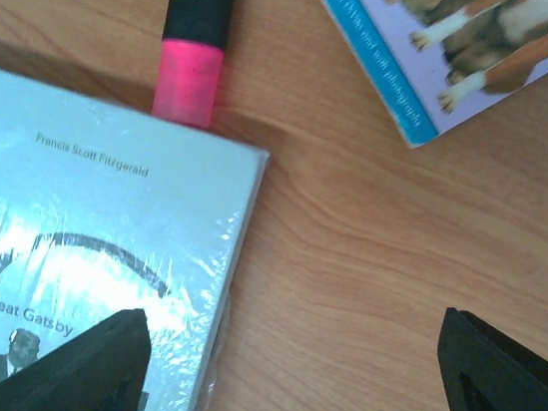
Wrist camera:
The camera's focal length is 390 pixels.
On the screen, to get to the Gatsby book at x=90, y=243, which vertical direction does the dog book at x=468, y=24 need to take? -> down
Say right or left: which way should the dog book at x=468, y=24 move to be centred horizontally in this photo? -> left
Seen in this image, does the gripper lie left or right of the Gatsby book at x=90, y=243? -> right
